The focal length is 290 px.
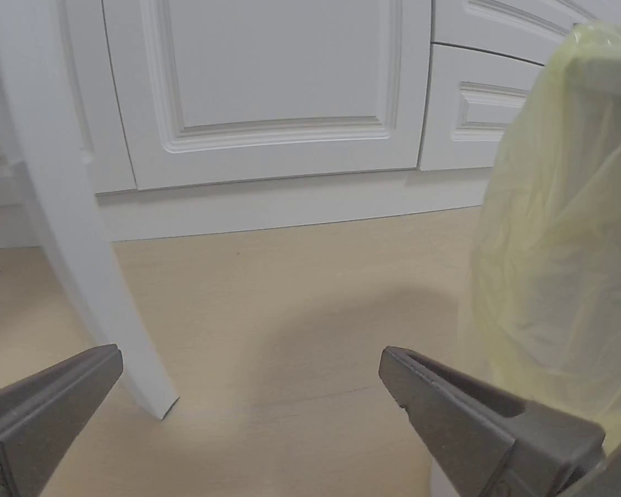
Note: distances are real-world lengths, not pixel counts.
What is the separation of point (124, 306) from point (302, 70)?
30.9cm

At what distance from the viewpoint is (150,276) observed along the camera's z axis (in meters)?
0.322

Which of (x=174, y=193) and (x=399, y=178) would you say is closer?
(x=174, y=193)

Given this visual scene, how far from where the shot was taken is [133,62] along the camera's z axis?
238 millimetres

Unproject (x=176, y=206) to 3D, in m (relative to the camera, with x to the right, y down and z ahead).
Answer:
(-0.184, -0.056, 0.364)

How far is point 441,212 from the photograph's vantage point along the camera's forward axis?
494mm

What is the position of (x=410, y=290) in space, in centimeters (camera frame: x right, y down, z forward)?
(11.7, 5.0, 33.7)

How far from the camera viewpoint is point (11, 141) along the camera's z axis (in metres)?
0.064

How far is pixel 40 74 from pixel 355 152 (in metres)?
0.362

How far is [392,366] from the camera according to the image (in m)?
0.094

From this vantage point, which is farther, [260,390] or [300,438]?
[260,390]

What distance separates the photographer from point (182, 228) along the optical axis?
15.26 inches

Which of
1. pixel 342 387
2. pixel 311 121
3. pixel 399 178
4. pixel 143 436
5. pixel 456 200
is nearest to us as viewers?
pixel 143 436

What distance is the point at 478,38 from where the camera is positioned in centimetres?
32.3

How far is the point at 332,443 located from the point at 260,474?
0.180 feet

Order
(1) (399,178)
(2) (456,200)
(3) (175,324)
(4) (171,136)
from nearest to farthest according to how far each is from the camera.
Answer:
(3) (175,324) → (4) (171,136) → (1) (399,178) → (2) (456,200)

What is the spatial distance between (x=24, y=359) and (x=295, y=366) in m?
0.272

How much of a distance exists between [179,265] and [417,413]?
1.097 feet

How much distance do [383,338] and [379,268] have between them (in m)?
0.110

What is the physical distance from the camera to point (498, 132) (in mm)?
424

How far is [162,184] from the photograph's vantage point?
1.092ft

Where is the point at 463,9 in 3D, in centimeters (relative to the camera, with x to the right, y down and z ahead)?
(22.8, -30.8, 29.4)

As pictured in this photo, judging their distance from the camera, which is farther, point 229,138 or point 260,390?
point 229,138
